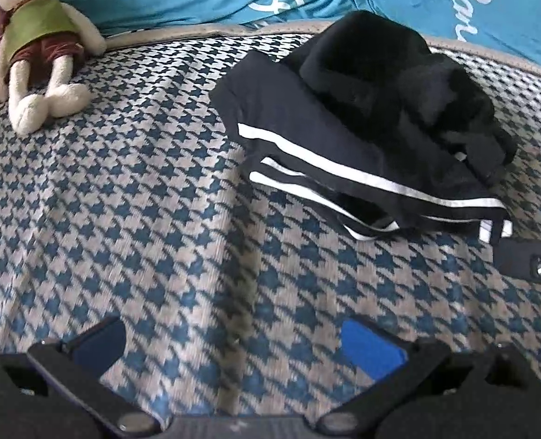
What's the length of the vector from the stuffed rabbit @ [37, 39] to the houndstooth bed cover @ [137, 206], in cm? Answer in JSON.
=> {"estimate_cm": 31.2}
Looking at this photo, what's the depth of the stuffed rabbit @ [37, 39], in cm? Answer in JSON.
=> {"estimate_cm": 33.2}
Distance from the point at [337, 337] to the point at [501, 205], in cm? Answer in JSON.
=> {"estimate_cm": 14.0}
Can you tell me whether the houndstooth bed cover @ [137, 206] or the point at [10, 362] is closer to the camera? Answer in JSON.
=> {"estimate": "point at [10, 362]"}
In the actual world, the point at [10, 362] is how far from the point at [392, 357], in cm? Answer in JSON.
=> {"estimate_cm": 11.5}
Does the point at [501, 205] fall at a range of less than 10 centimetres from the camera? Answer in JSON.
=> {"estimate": false}
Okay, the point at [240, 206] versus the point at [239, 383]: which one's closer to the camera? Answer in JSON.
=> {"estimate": "point at [239, 383]"}
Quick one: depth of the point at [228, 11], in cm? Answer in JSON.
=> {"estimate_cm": 42.0}
